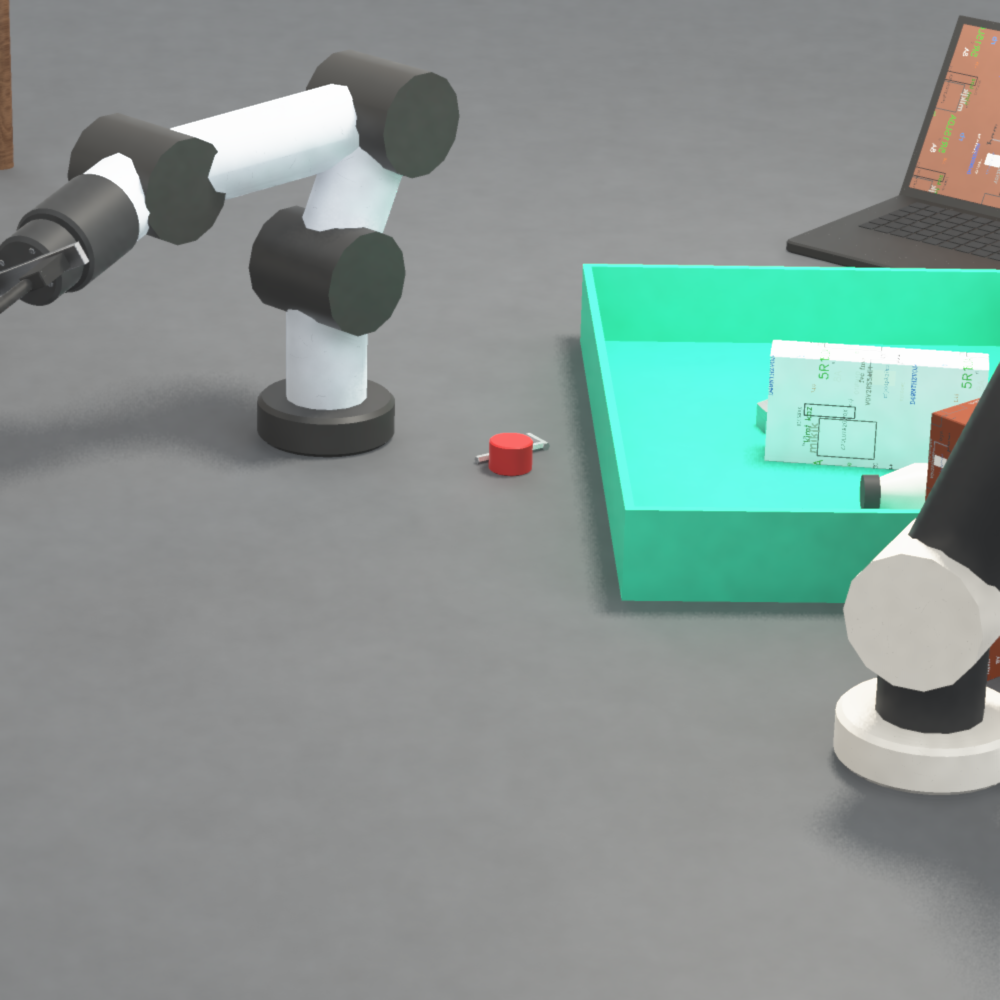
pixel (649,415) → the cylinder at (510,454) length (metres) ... 0.19
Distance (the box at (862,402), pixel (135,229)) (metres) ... 0.62
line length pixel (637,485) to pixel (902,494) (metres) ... 0.23
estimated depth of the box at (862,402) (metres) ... 2.92
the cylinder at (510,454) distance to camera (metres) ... 2.90
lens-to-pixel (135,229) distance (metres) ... 2.80
